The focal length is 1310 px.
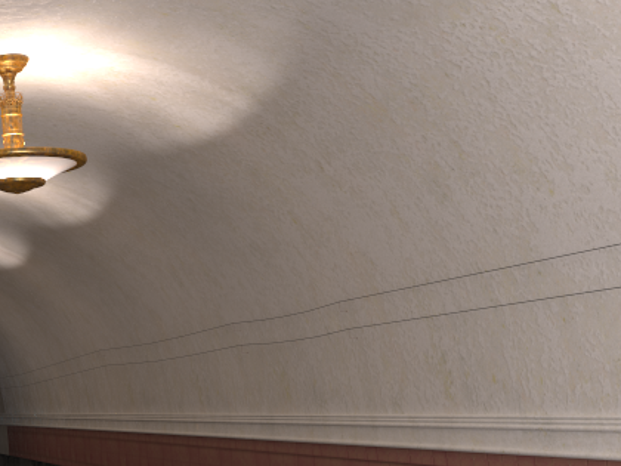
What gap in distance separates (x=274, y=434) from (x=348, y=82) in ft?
17.6

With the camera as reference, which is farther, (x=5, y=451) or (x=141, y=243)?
(x=5, y=451)

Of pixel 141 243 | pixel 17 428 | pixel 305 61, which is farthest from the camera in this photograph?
pixel 17 428

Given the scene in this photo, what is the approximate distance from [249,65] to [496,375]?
8.62 ft

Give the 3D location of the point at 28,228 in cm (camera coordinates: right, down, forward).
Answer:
(-353, -6, 1632)

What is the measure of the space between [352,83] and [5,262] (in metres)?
12.0

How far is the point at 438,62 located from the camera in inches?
295

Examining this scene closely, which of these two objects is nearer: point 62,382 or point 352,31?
point 352,31

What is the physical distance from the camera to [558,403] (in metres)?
8.15

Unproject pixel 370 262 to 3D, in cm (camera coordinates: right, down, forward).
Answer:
(45, 23, 996)

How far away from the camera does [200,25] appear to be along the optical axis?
838cm

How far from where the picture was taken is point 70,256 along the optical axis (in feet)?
54.6

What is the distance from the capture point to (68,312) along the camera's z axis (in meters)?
19.3

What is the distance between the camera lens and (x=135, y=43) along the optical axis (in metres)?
8.92

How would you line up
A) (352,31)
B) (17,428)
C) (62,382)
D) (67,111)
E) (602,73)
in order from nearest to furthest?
(602,73) < (352,31) < (67,111) < (62,382) < (17,428)

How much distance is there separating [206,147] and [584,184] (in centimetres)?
410

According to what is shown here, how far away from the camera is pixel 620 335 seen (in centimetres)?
747

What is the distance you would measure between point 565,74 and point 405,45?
108 cm

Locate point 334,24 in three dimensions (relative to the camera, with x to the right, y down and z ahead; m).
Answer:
(0.13, -1.20, 7.72)

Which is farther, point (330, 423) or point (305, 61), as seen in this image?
point (330, 423)

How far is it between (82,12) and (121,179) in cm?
433

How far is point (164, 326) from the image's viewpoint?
15.5 meters

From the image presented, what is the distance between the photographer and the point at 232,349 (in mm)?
13578
